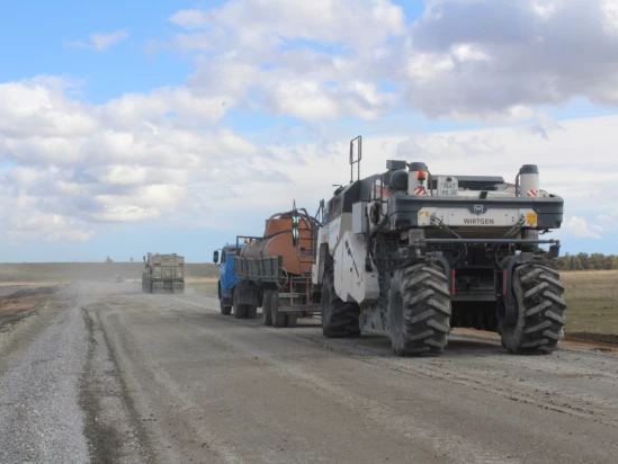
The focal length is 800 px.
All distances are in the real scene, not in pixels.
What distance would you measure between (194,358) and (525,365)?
5617 mm

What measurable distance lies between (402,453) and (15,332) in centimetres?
1643

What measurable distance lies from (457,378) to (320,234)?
29.0 ft

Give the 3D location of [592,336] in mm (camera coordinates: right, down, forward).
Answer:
(6196, 2275, 17518)

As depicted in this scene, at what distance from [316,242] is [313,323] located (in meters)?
3.72

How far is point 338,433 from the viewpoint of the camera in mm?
7663

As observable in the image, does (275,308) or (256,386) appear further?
(275,308)

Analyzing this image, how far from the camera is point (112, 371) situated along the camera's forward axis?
495 inches

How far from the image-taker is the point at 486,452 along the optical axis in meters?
6.72

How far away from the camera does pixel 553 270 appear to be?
13.6 metres

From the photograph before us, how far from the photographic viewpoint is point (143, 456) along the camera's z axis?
6.90 m

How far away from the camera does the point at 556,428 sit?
7561 millimetres

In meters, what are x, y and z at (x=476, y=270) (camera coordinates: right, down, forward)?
(3.00, 0.69, 14.33)

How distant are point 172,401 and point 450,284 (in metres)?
5.98

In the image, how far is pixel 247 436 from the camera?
7618mm

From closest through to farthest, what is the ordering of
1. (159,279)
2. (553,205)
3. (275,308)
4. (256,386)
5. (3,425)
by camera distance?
(3,425), (256,386), (553,205), (275,308), (159,279)

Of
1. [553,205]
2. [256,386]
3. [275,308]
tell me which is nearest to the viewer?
[256,386]

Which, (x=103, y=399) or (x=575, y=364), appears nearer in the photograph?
(x=103, y=399)

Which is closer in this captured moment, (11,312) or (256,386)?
(256,386)

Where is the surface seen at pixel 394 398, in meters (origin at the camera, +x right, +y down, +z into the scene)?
(1.00, 1.95, 9.41)

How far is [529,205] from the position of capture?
13750 millimetres

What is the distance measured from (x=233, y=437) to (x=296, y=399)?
6.80 ft

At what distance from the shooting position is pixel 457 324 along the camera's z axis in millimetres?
15572
